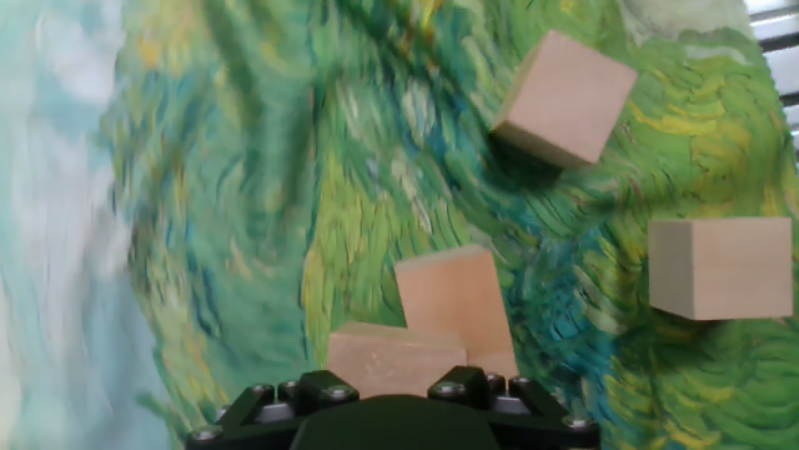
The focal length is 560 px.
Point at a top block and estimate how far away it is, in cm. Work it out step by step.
Position in the image: (572, 85)
Endpoints: (539, 156), (589, 49)
Span in the image = √((589 - 539)² + (156 - 49)²) = 118 px
Actual span ≈ 7.1 cm
Depth = focal length · actual span / span in the image = 560 · 7.1 / 118 = 33.7 cm
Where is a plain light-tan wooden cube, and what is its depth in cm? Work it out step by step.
Position in the image: (719, 258)
Endpoints: (720, 219), (722, 319)
Span in the image = √((722 - 720)² + (319 - 219)²) = 100 px
Actual span ≈ 5.9 cm
Depth = focal length · actual span / span in the image = 560 · 5.9 / 100 = 33.0 cm
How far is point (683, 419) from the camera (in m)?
0.393
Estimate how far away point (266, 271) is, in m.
0.378
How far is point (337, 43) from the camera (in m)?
0.374
